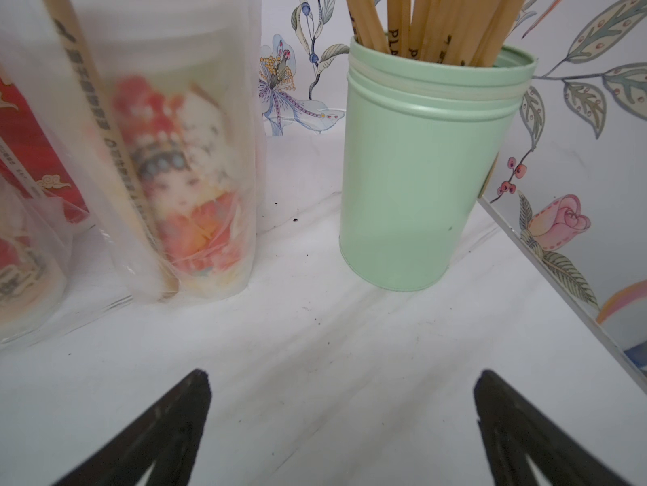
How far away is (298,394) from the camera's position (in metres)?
0.171

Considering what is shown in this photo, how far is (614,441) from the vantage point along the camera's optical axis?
0.497 ft

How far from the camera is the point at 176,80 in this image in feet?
0.372

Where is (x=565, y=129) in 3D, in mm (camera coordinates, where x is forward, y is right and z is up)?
(269, 259, 113)

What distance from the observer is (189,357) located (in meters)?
0.186

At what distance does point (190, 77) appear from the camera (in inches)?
4.61

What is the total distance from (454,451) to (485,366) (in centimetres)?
5.7

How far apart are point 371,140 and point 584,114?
0.253 m

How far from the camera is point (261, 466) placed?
14.8 cm

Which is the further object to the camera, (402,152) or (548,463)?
(402,152)

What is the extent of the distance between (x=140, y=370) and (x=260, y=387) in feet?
0.250

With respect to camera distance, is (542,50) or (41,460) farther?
(542,50)

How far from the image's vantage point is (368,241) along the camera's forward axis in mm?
211

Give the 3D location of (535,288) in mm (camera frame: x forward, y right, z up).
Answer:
(224, 183, -37)

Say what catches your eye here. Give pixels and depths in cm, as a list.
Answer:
- green cup (419, 169): 16.0 cm

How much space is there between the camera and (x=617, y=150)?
22.6cm

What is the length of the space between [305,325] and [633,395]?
0.220 m
